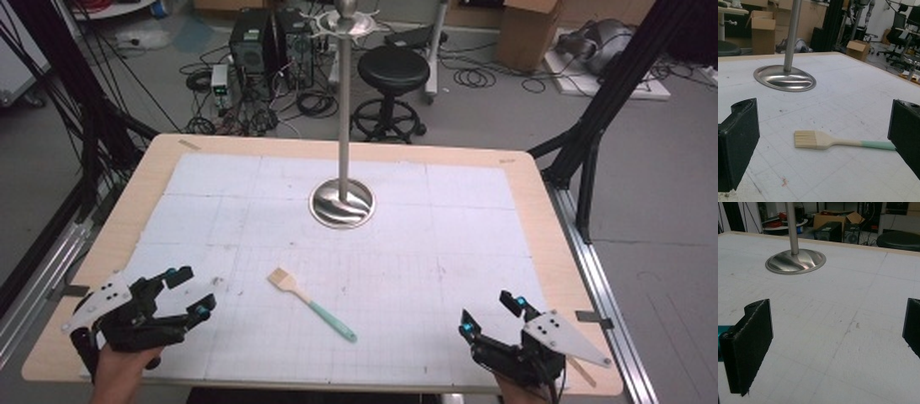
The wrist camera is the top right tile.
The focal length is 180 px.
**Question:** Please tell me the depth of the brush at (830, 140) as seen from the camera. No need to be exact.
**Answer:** Maybe 27cm.

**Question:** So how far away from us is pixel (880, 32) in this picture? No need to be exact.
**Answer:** 408cm.

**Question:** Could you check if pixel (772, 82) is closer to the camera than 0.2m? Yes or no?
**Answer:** No.

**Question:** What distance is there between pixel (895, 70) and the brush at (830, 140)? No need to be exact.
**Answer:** Somewhere around 337cm.

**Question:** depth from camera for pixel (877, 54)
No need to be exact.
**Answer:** About 393cm from the camera.

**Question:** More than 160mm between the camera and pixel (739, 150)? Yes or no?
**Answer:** No.

